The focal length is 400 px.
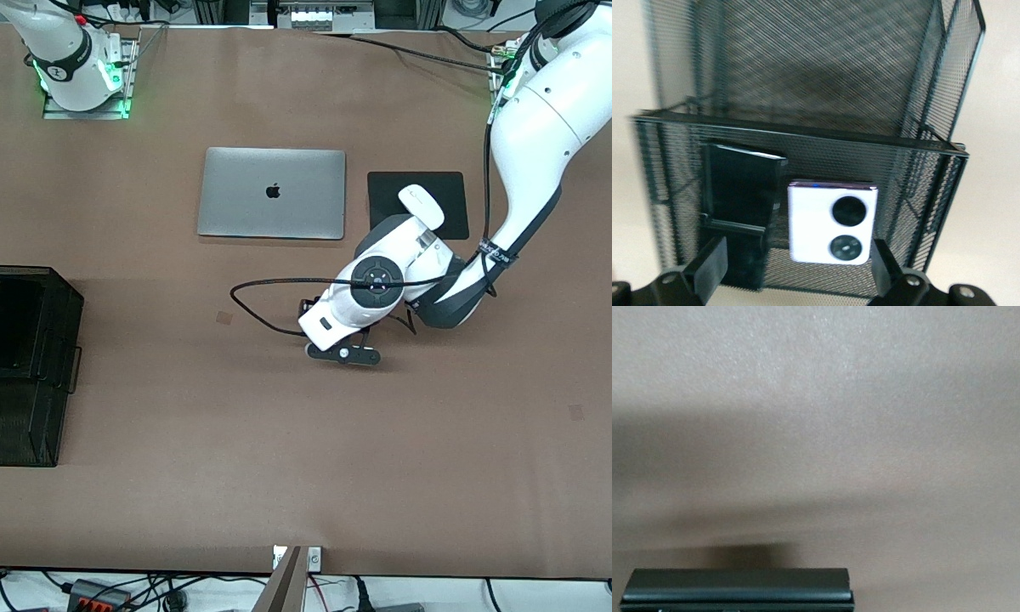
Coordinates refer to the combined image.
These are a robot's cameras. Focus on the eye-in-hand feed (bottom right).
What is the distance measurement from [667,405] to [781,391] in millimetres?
45

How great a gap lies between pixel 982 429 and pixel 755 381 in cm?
10.3

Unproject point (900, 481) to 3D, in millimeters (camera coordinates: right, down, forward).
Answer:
(37, 10, 180)

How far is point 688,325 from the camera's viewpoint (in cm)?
14.6

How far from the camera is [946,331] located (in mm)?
173

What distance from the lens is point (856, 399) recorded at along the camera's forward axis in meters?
0.168

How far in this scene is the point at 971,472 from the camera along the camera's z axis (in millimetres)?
188

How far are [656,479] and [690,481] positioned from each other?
1.4cm

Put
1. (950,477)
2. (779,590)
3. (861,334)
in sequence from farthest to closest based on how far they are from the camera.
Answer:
1. (950,477)
2. (861,334)
3. (779,590)

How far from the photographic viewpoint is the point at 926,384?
17.4 cm

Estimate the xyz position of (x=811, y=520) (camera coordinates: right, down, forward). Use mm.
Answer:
(-2, 27, 172)

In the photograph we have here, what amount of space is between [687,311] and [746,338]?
0.023 m

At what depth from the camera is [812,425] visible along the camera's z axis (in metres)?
0.165

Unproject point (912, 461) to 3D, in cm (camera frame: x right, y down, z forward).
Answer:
(4.2, 0.2, 17.9)

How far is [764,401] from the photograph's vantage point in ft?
0.517

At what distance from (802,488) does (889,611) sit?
7.7cm

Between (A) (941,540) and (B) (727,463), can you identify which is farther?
(A) (941,540)

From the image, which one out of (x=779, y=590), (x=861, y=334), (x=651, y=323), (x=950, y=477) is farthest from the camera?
(x=950, y=477)

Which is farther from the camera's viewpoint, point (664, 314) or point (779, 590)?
point (664, 314)

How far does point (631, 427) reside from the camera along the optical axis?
0.146m

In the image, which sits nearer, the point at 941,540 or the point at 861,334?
the point at 861,334

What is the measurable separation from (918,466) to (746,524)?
80 mm

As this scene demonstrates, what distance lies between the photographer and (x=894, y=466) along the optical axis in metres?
0.178
